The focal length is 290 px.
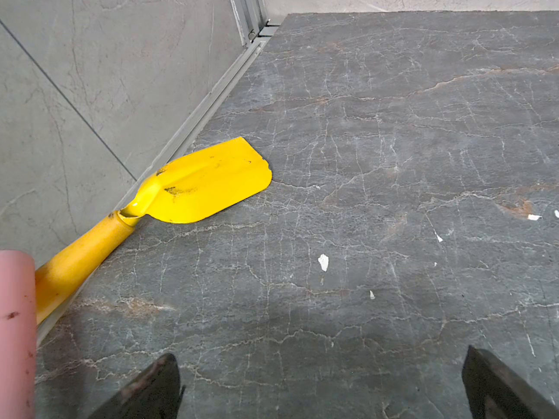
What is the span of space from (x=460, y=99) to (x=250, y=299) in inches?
8.76

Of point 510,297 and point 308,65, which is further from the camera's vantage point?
point 308,65

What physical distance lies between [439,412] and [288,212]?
0.13 metres

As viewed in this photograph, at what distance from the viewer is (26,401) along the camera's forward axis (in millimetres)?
149

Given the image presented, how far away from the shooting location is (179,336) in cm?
16.9

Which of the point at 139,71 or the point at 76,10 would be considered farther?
the point at 139,71

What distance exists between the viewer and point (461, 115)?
0.21 metres

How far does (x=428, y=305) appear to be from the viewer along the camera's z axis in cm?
14.2

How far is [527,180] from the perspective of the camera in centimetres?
16.6

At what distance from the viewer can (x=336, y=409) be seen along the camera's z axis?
12.8 cm

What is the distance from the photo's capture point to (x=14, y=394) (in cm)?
14.8

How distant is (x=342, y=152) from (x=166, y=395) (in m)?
0.18

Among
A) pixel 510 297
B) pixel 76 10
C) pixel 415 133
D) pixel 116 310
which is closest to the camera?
pixel 510 297

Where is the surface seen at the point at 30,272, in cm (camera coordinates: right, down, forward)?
(-13.8, 3.4, 18.9)

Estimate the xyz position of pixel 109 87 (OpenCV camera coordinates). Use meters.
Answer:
(-0.153, -0.105, 0.297)

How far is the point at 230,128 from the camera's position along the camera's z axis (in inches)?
10.70

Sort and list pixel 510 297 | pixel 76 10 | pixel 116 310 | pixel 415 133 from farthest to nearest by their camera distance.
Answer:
pixel 76 10 > pixel 415 133 > pixel 116 310 > pixel 510 297

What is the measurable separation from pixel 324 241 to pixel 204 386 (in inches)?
3.73

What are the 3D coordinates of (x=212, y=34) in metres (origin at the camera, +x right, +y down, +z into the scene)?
(-0.084, -0.215, 0.401)

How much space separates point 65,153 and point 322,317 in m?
0.25

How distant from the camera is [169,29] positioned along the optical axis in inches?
13.57

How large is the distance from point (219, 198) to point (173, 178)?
3.4 cm

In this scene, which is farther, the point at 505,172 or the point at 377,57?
the point at 377,57
